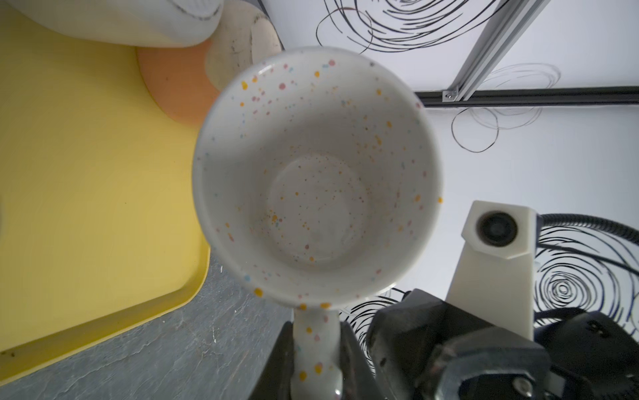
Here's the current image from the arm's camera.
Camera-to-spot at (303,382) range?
7.4 centimetres

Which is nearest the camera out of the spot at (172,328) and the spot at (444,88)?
The spot at (172,328)

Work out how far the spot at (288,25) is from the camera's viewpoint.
44.2 centimetres

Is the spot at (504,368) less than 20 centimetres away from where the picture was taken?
Yes

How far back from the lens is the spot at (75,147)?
14.2 centimetres

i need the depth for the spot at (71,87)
13.9 centimetres

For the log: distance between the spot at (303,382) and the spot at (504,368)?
9.3 centimetres

